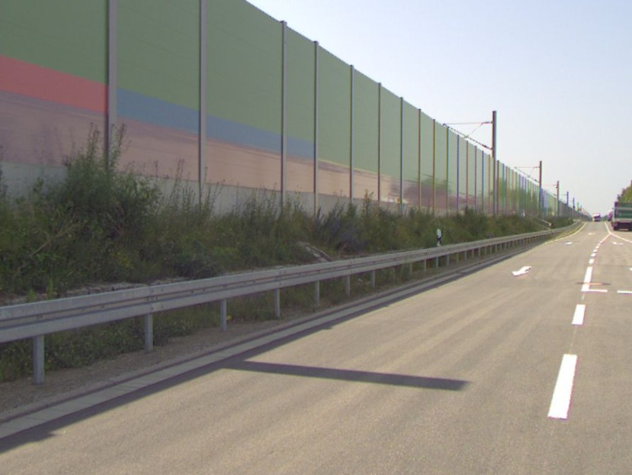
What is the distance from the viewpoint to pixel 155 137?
14.8 m

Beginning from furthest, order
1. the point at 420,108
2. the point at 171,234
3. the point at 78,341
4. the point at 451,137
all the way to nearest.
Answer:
the point at 451,137
the point at 420,108
the point at 171,234
the point at 78,341

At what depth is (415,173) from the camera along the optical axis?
3643 cm

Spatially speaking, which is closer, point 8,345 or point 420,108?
point 8,345

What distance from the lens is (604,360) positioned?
8381mm

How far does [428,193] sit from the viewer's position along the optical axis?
39.4 m

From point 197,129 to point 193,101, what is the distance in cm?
60

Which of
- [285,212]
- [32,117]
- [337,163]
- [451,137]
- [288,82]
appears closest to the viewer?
[32,117]

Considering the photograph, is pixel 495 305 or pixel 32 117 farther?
pixel 495 305

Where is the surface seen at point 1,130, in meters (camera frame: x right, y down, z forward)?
(-4.65, -1.52, 10.75)

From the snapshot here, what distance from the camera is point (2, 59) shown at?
35.3 feet

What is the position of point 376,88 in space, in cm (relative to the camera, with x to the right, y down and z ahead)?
(230, -562, 2997)

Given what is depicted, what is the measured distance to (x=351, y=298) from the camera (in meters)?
15.5

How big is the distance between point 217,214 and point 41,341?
30.9 ft

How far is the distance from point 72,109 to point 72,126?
0.27 metres

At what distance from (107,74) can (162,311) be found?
15.8 ft

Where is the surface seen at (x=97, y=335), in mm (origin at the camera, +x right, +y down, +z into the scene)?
(-2814, 1210, 9490)

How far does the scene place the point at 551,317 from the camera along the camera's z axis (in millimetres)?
12053

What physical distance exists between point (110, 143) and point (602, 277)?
14025mm

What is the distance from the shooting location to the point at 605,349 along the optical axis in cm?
907

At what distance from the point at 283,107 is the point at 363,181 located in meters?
7.89

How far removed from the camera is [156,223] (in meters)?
14.3

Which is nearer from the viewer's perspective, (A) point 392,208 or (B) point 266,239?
(B) point 266,239
